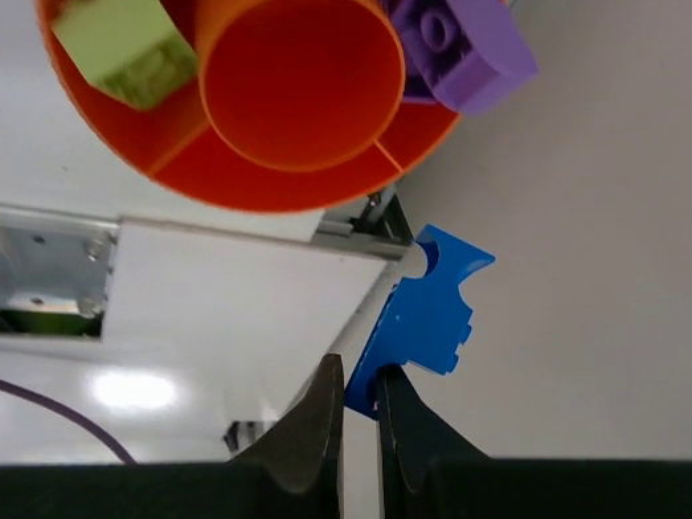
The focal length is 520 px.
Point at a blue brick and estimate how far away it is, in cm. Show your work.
Position in the image: (421, 315)
Edges: (381, 312), (458, 348)
Size in the image = sqrt((458 - 381)^2 + (348 - 312)^2) = 85 px
Physical size ≈ 2.1 cm
Distance from the camera = focal length * physical size / size in the image = 520 * 2.1 / 85 = 12.8 cm
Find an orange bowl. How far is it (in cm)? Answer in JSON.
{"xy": [203, 176], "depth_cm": 21.2}
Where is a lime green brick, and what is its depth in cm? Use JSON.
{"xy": [123, 37], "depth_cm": 15.2}
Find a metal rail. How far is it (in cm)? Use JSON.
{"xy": [361, 223], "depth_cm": 40.6}
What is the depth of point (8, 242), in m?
0.29
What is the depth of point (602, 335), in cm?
25.1
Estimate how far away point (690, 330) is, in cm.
21.4
